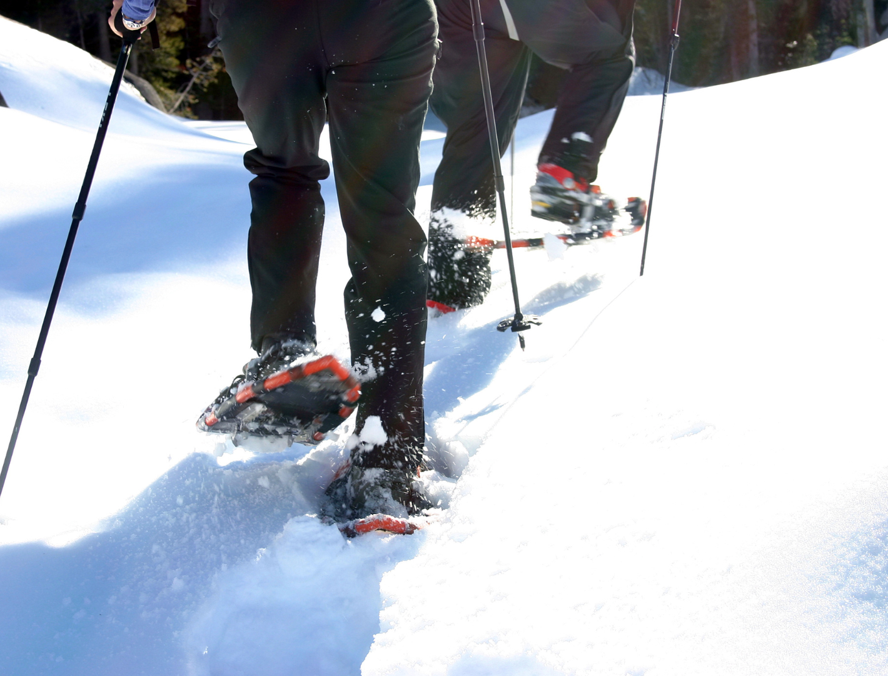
From the lens, the black snow boot @ [373, 494] is about 1.58 metres away.
Between the point at [234, 490] and the point at [174, 389], the nearer to the camera turns out to be the point at [234, 490].
Between the point at [234, 490] and the black snow boot @ [373, 494], the distance is 0.26 metres.
The depth of the point at [247, 563] is 1.49 metres.
The point at [291, 42] appears at a camera distance of 1.52 metres.
The segment joining the point at [174, 389] and the point at [247, 563] has a length of 0.57 metres.
